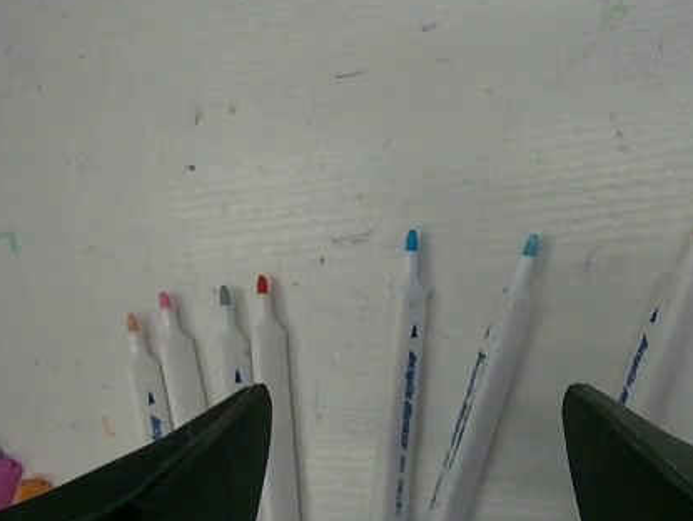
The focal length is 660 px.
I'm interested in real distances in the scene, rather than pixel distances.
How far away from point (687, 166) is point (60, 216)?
242mm

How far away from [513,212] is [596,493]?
0.114 metres

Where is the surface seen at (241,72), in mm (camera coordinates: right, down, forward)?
(-39, -70, 256)

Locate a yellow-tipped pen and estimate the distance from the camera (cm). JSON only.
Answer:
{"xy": [668, 311], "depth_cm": 19.1}

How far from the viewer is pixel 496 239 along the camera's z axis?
21.5 centimetres

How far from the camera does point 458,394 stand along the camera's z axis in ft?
0.713

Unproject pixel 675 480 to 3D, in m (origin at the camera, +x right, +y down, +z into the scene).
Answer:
(0.045, 0.030, 0.084)

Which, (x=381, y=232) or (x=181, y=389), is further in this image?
(x=181, y=389)

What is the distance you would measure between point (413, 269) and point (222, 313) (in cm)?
7.6

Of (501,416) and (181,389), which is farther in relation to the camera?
(181,389)

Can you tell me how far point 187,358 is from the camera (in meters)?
0.256

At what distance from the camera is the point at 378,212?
23.2 centimetres

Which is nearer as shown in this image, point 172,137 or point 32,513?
point 32,513

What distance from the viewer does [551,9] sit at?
212 mm

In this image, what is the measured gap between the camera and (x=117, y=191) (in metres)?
0.276

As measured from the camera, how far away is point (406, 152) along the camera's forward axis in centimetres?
22.9

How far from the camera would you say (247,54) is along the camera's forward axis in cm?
25.6

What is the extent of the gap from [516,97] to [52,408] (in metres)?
0.224
